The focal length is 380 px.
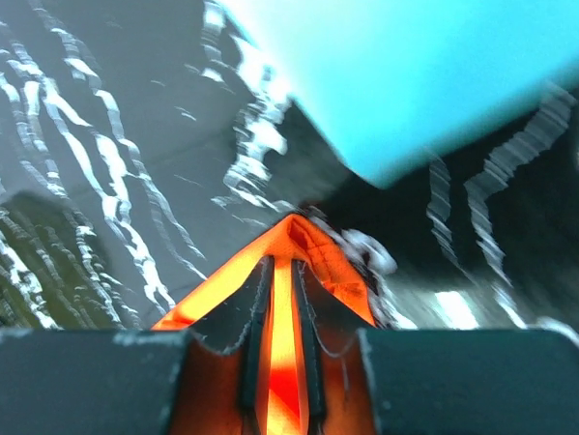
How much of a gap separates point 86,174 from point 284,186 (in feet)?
0.435

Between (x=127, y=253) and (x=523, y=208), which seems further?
(x=127, y=253)

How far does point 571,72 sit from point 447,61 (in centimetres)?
2.7

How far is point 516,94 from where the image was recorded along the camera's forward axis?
0.092 meters

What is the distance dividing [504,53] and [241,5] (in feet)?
0.259

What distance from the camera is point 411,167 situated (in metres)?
0.114

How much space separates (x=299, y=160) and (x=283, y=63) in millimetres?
33

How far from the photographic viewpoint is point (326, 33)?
10.9cm

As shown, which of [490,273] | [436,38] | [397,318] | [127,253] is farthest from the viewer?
[127,253]

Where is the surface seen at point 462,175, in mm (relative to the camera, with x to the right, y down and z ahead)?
(49, -12, 108)

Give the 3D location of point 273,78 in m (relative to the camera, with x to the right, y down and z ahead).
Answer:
(-0.005, -0.046, 0.126)

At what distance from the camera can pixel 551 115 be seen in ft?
0.300

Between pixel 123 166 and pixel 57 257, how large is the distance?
0.142 meters

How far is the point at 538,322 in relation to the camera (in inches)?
4.51

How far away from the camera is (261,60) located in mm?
125

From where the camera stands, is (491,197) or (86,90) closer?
(491,197)

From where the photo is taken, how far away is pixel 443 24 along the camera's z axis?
0.092 m

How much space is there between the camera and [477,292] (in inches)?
4.75

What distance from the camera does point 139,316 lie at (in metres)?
0.252

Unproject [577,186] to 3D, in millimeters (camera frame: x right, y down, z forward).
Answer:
(72, -8, 95)

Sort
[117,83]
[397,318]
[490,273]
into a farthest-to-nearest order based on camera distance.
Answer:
[117,83], [397,318], [490,273]

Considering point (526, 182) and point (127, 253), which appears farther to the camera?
point (127, 253)

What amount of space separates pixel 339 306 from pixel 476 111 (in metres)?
0.061
